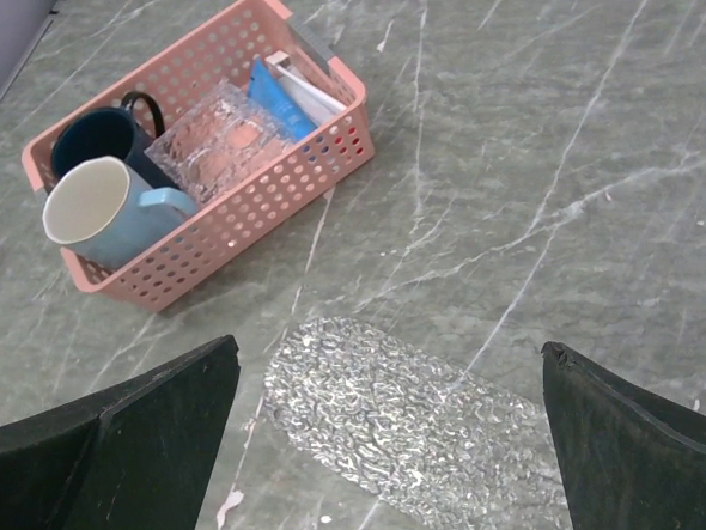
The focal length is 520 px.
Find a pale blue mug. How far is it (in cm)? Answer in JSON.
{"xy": [109, 215], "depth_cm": 41.3}
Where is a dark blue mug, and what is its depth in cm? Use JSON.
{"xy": [105, 132], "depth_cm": 51.0}
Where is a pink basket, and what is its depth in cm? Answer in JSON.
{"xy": [253, 30], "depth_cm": 55.6}
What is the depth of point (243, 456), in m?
0.431
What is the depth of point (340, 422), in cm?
42.6
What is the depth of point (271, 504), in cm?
41.1
